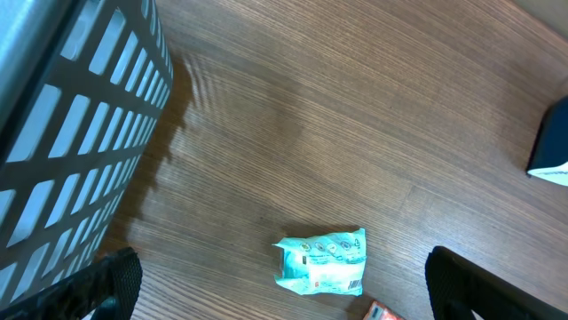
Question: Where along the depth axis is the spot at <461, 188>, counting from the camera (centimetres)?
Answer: 38.2cm.

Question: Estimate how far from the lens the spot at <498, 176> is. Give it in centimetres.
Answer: 39.0cm.

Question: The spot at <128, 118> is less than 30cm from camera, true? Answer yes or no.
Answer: Yes.

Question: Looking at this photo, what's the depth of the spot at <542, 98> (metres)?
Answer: 0.397m.

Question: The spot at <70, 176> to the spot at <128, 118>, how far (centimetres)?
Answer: 6.0cm.

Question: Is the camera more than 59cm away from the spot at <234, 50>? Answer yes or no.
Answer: No.

